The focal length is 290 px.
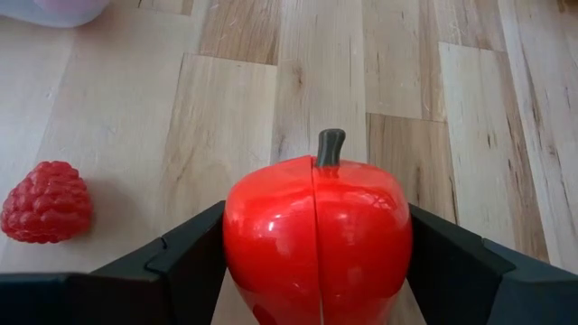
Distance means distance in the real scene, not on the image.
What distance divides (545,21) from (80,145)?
26.1cm

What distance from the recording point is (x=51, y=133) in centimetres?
11.3

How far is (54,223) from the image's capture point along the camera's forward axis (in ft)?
0.302

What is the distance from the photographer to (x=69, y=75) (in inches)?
4.77

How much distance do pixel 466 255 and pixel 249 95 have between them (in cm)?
10.2

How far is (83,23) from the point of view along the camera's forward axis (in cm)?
13.0

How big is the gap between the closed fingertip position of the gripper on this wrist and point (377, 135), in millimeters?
52

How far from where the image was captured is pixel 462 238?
0.075m

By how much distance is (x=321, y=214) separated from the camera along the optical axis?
69mm

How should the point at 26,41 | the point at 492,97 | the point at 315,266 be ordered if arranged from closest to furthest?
the point at 315,266 < the point at 26,41 < the point at 492,97

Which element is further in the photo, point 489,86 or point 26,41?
point 489,86

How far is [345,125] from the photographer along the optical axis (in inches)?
5.31

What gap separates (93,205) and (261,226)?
76mm

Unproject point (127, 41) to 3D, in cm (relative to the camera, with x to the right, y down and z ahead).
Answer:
(-7.3, -5.6, 13.0)

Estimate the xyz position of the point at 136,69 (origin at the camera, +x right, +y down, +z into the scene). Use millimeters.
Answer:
(-67, -42, 127)

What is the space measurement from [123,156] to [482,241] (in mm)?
123

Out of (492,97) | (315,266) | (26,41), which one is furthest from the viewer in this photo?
(492,97)

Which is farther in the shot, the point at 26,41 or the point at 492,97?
the point at 492,97

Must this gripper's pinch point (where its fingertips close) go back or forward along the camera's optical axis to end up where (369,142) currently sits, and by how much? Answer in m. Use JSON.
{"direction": "forward", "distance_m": 0.025}

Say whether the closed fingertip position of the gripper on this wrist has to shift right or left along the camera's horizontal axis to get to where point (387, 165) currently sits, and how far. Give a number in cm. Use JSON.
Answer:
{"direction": "right", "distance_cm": 3.4}

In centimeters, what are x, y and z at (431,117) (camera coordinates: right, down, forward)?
(7.0, -2.3, 14.4)

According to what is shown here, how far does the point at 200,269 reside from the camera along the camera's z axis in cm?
7.5

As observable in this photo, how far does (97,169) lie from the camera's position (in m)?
0.111

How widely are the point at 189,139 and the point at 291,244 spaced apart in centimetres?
7.3

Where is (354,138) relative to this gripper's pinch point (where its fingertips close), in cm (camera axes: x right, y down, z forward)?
(1.9, -3.1, 2.4)

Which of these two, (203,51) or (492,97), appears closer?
(203,51)

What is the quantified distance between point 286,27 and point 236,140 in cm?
6.6
